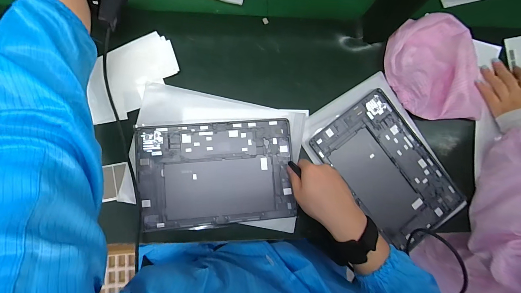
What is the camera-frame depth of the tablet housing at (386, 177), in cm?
45.0
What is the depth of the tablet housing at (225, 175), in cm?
42.7
